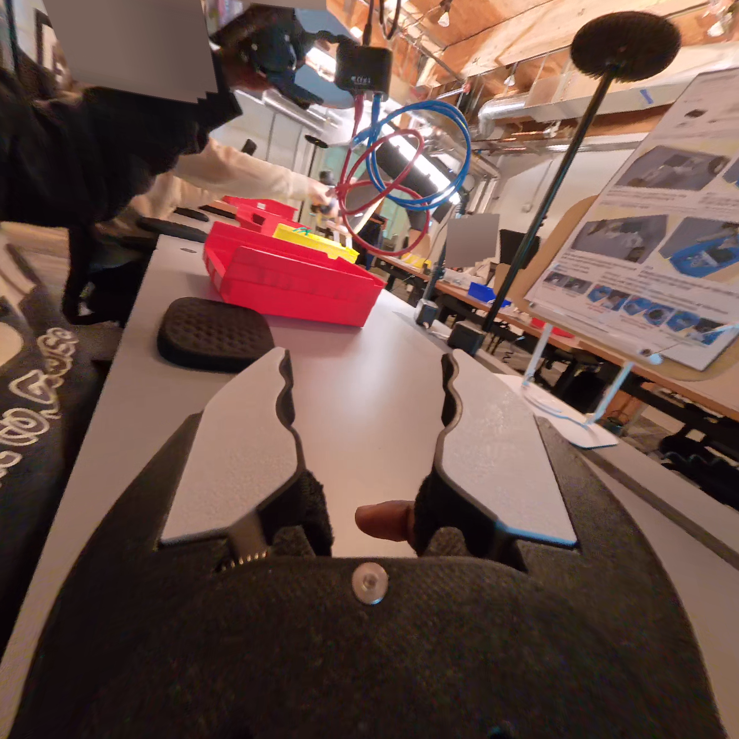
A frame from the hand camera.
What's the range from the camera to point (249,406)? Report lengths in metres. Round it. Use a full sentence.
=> Measured from the camera, point (249,406) is 0.09 m away.
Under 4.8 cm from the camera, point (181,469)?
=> No
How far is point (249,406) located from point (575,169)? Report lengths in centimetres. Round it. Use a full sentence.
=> Going straight from point (249,406) to point (575,169) covers 617 cm.
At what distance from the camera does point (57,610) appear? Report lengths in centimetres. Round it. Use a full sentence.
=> The distance between the lens and point (57,610) is 5 cm.
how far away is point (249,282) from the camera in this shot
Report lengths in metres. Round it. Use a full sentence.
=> The distance between the lens and point (249,282) is 0.48 m.
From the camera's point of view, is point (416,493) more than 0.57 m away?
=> No
